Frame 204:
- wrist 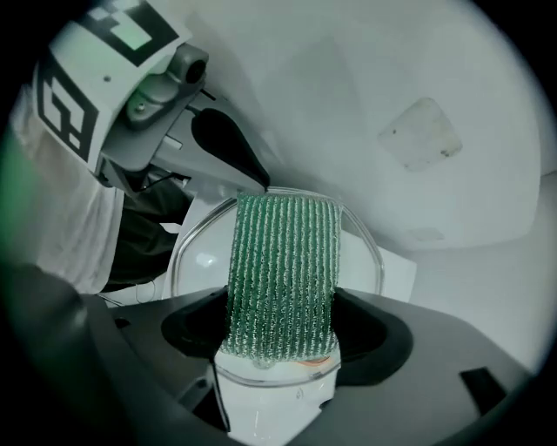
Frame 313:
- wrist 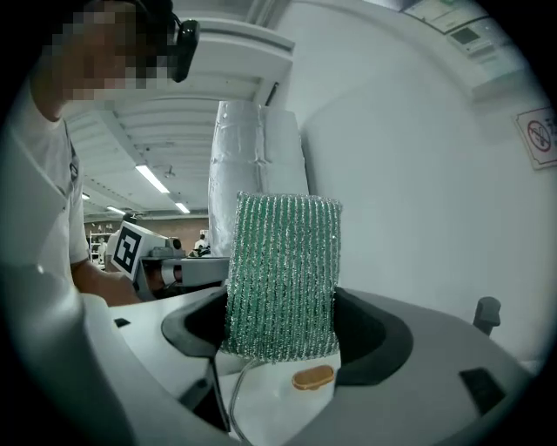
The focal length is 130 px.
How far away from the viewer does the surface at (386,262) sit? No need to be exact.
29 cm.
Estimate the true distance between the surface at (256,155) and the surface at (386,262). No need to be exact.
53 cm.
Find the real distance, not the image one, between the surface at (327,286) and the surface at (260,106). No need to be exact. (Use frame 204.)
16 cm.
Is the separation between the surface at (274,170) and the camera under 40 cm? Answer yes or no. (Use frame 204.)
Yes.
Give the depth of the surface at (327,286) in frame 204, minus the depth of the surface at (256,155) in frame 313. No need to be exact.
-36 cm.
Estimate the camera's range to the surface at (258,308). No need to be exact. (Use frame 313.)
9 cm.
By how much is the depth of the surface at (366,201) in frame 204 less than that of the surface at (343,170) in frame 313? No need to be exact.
24 cm.
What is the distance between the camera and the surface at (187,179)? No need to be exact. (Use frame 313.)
259 cm.
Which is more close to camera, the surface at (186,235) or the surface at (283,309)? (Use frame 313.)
The surface at (283,309).
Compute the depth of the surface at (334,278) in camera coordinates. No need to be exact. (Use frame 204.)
8 cm.
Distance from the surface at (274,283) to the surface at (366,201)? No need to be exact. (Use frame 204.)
17 cm.
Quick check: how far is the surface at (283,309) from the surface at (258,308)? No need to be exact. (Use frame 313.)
2 cm.
